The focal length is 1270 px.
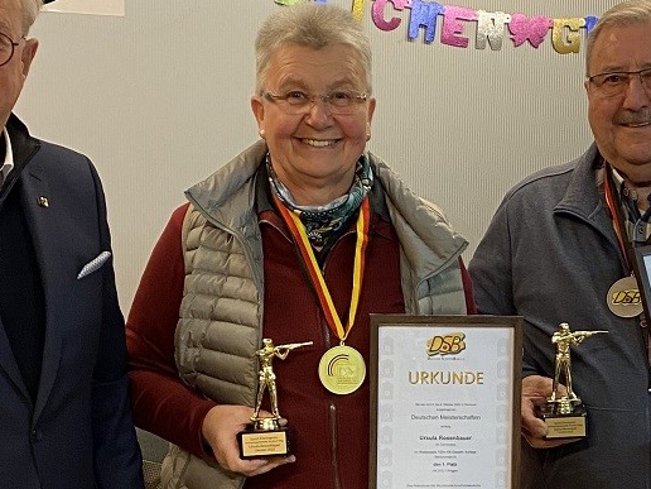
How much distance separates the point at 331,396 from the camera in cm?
201

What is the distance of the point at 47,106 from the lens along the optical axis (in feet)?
13.4

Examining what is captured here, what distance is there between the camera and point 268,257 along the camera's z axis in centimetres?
207

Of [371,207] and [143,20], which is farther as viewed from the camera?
[143,20]

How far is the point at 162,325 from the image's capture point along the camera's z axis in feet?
7.18

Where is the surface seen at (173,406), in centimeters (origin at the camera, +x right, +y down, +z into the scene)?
(-24, 26, 209)

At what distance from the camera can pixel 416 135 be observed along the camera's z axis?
4.38m

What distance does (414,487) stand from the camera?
1.97 metres

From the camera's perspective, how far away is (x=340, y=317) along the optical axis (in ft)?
6.66

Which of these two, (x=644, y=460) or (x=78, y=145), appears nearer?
(x=644, y=460)

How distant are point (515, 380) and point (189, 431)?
1.73 feet

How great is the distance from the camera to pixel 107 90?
4.12m

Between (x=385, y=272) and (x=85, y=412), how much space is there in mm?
515

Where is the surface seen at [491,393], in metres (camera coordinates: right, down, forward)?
(0.27, 0.24, 2.02)

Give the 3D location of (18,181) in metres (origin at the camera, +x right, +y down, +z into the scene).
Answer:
(-0.44, -0.09, 1.91)

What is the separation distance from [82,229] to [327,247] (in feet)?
1.25

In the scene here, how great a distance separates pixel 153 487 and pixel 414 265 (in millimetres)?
709

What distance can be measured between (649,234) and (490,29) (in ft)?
7.57

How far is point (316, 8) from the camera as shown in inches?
83.0

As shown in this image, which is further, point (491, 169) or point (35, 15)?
point (491, 169)

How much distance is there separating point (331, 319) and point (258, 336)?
12 centimetres
